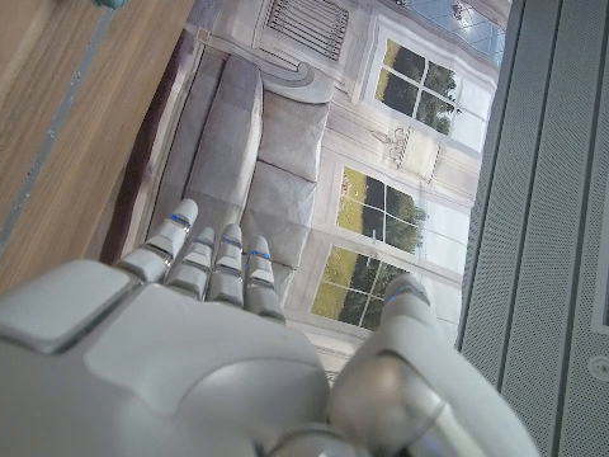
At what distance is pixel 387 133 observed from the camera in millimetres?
770

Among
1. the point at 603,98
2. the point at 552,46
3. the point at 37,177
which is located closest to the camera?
the point at 37,177

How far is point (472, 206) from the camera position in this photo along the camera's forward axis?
0.854 m

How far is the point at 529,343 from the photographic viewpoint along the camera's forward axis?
123.5 cm

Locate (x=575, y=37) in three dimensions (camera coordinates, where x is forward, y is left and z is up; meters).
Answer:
(1.646, -1.392, 0.913)

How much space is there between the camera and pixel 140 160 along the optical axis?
52.2cm

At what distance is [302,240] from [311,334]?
20.4 cm

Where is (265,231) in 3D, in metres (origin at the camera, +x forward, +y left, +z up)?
(0.600, 0.086, -0.007)

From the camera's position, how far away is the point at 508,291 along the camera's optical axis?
4.563 feet

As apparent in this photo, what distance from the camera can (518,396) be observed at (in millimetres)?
1185

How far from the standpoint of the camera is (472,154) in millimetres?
857

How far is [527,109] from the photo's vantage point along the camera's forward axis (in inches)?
66.95

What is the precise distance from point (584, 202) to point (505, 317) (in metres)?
0.536

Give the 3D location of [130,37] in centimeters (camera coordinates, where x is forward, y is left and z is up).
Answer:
(36.8, 23.7, 23.9)

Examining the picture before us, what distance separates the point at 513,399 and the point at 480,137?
0.991m

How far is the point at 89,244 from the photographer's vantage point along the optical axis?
0.466 meters

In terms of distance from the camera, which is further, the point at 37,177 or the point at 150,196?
the point at 150,196

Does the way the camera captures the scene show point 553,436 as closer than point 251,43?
No

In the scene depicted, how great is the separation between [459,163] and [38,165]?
3.016 feet

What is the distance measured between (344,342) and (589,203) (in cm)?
126.1

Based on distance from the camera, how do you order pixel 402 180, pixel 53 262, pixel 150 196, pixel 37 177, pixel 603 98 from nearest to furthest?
1. pixel 37 177
2. pixel 53 262
3. pixel 150 196
4. pixel 402 180
5. pixel 603 98

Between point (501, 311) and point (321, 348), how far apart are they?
3.676 ft

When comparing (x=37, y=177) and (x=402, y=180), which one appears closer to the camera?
(x=37, y=177)
